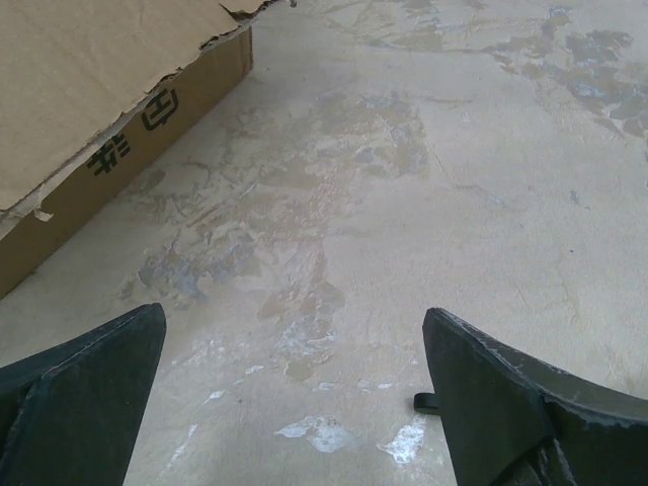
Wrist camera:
Question: What depth would a depth sensor at the camera report for the spot at pixel (x=403, y=270) (m)? Leave out the unit.
Answer: 0.256

Question: Looking at this photo, what's the depth of the spot at pixel (x=146, y=140) (m)? Leave out the unit.
Answer: 0.271

Question: Looking at this photo, what's the depth of the spot at pixel (x=594, y=77) (m)? Leave out the unit.
Answer: 0.345

Question: Depth to the spot at pixel (x=43, y=236), please. Report lengths in m. Leave out the unit.
Answer: 0.239

Question: When you look at this photo, can you tell me which of the two, the spot at pixel (x=128, y=52) or the spot at pixel (x=286, y=380), is positioned farther away from the camera that took it?
Answer: spot at pixel (x=286, y=380)

Question: Estimate the distance between the camera and the spot at pixel (x=133, y=109). Report lengths in m. Leave out the unit.
Answer: 0.170

Question: The spot at pixel (x=133, y=109) to the spot at pixel (x=594, y=77), how far (m)? Leave out the unit.
Answer: 0.346

